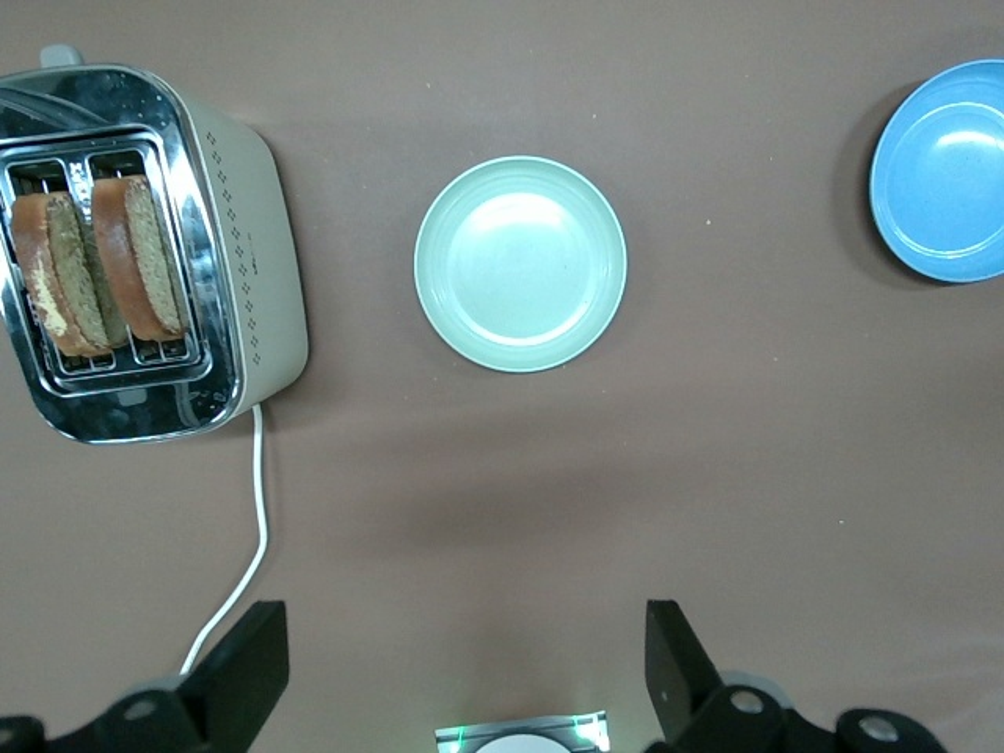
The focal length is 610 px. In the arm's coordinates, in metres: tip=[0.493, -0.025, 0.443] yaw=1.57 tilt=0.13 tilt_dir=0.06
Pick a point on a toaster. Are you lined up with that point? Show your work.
Toaster: at (82, 124)
Where the gripper would land: (492, 349)
Offset right in the picture ≈ -0.257 m
Offset up in the picture ≈ 0.179 m
Picture right, in the arm's axes = (cos(yaw), sin(yaw)) = (cos(1.57), sin(1.57)) = (0.001, 1.000)
Picture up, in the arm's axes = (-sin(yaw), cos(yaw)) = (-1.000, 0.001)
Move = offset right · picture right + offset up · picture up = -0.257 · (0.001, 1.000) + 0.179 · (-1.000, 0.001) = (-0.179, -0.257) m
Goal = tip + move = (0.493, -0.025) + (-0.179, -0.257) = (0.314, -0.282) m
Distance to move = √((-0.179)² + (-0.257)²) = 0.313 m
Lined up (within 0.02 m)? 0.313 ≥ 0.02, so no
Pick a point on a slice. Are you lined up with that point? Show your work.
Slice: at (123, 212)
Where the gripper would land: (492, 349)
Offset right in the picture ≈ -0.216 m
Offset up in the picture ≈ 0.121 m
Picture right, in the arm's axes = (cos(yaw), sin(yaw)) = (cos(1.57), sin(1.57)) = (0.001, 1.000)
Picture up, in the arm's axes = (-sin(yaw), cos(yaw)) = (-1.000, 0.001)
Move = offset right · picture right + offset up · picture up = -0.216 · (0.001, 1.000) + 0.121 · (-1.000, 0.001) = (-0.121, -0.216) m
Goal = tip + move = (0.493, -0.025) + (-0.121, -0.216) = (0.372, -0.241) m
Distance to move = √((-0.121)² + (-0.216)²) = 0.248 m
Lined up (within 0.02 m)? 0.248 ≥ 0.02, so no
